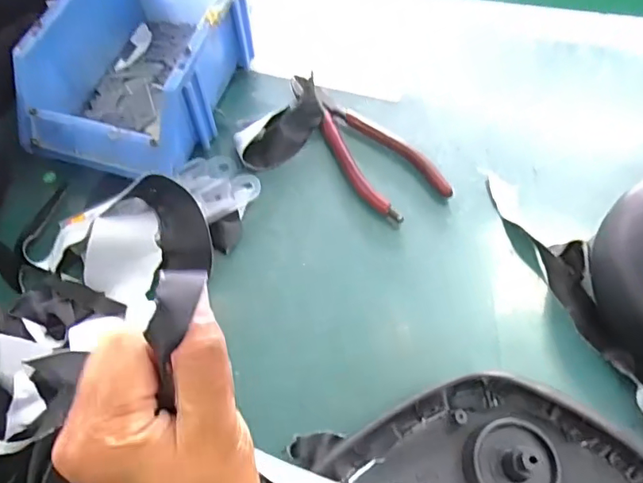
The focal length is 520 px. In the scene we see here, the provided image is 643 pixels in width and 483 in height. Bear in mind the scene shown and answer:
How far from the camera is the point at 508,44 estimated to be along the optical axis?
0.461 meters

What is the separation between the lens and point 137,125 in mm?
405

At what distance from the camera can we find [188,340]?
0.188 meters

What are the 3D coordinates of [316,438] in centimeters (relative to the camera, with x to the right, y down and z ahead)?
(-0.3, 11.1, 29.5)

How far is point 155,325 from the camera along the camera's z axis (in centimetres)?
19.0

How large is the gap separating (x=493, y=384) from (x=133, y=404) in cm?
17.6

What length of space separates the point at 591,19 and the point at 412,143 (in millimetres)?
236

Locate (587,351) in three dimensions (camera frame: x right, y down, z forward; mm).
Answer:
(165, 69, 325)

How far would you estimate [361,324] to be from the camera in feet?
1.092

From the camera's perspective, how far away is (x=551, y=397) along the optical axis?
0.253 m

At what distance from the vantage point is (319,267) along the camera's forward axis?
35.3 centimetres

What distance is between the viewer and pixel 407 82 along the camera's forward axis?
44.3cm

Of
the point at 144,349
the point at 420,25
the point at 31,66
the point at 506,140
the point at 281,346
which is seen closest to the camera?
the point at 144,349

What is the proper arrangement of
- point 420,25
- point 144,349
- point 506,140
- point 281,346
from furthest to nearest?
point 420,25
point 506,140
point 281,346
point 144,349

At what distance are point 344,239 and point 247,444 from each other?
0.610ft

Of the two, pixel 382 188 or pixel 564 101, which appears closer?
pixel 382 188

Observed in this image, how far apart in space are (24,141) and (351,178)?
0.233 meters

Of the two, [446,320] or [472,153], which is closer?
[446,320]

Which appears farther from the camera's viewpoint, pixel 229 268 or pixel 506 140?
pixel 506 140

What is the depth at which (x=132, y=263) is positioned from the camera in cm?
33.7

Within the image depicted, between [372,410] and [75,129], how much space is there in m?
0.272

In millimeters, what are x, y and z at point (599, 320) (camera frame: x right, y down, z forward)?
(175, 50, 328)

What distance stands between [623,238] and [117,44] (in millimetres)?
408
